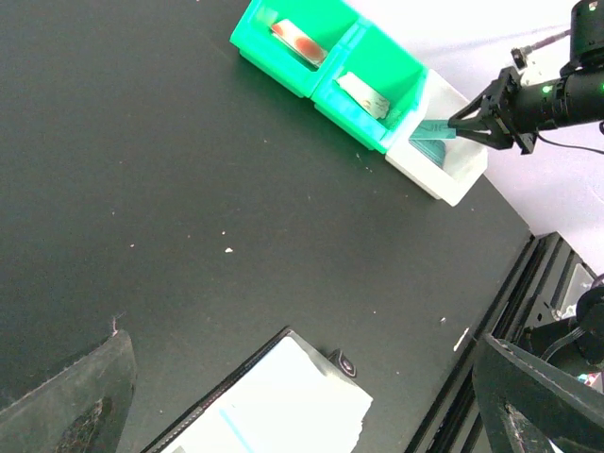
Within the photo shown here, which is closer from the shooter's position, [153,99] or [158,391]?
[158,391]

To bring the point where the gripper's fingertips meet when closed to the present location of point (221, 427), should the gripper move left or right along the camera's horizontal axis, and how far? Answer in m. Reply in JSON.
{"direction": "left", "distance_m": 0.056}

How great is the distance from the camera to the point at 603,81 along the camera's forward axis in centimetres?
37.0

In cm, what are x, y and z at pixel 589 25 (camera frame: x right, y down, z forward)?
(29.7, -21.0, 37.8)

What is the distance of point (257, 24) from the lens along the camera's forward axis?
18.59 inches

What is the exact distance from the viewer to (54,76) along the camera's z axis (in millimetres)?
334

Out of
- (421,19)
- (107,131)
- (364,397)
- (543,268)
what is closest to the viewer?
(364,397)

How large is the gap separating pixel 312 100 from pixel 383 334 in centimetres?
29.3

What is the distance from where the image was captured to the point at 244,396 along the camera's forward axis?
10.48 inches

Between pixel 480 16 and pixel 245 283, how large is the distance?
607mm

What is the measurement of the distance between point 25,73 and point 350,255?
34.8 cm

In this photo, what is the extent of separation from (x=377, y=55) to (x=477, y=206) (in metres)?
0.280

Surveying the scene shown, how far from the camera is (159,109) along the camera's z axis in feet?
1.221

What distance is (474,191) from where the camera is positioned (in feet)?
1.952

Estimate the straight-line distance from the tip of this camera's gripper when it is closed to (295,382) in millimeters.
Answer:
210

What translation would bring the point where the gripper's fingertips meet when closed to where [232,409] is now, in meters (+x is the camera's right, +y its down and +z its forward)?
(-0.050, 0.094, 0.163)

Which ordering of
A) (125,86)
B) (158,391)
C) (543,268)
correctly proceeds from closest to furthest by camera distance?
(158,391), (125,86), (543,268)

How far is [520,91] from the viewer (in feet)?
1.443

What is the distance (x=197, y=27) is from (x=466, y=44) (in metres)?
0.461

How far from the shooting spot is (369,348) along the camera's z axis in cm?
34.8

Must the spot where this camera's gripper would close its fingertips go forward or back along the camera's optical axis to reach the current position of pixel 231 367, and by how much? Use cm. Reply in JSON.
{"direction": "forward", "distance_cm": 18.5}

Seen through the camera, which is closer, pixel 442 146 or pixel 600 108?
pixel 600 108

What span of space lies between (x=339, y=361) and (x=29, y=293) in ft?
0.741

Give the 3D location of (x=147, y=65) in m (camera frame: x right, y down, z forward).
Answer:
(-0.167, -0.177, 0.396)

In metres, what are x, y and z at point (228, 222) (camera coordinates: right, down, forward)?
(-0.068, -0.006, 0.345)

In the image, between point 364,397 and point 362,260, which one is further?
point 362,260

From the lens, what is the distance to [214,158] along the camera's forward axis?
0.376 m
